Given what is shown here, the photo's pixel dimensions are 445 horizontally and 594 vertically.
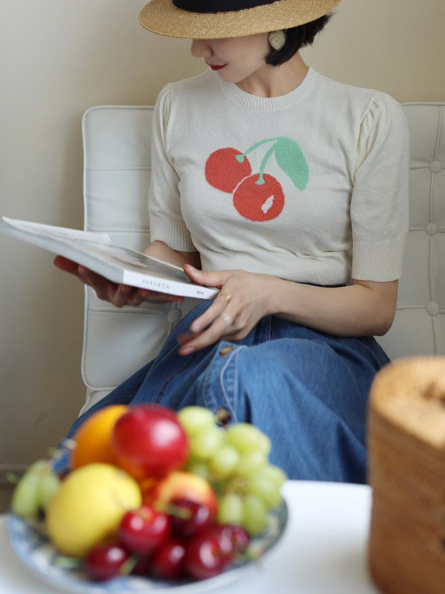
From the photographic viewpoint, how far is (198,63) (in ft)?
5.54

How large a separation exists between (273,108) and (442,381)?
2.97ft

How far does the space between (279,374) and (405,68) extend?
0.92 m

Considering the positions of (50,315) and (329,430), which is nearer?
(329,430)

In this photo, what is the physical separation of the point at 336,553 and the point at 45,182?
4.26 feet

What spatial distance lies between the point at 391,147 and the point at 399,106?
9 cm

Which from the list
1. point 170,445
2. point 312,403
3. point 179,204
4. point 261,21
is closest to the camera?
point 170,445

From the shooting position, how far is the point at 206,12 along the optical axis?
1.23 meters

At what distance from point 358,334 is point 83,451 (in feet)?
2.59

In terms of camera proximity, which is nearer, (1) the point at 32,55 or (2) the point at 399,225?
(2) the point at 399,225

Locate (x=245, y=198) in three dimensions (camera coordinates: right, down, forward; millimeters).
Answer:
(41, -172, 1371)

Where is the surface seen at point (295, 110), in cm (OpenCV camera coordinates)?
(13, -33, 137)

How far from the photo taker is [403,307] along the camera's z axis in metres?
1.50

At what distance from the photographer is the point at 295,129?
1360 millimetres

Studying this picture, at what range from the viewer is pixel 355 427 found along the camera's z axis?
1.11 m

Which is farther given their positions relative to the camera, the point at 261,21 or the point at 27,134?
the point at 27,134

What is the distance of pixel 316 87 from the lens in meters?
1.37

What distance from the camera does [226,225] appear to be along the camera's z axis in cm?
139

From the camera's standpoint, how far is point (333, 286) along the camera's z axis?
1.40 metres

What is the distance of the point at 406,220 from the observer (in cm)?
136

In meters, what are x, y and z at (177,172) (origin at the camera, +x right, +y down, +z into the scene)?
(-0.09, -0.23, 1.47)

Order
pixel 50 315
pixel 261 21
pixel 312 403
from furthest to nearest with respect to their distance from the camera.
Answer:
1. pixel 50 315
2. pixel 261 21
3. pixel 312 403

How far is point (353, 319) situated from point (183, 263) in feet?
1.26
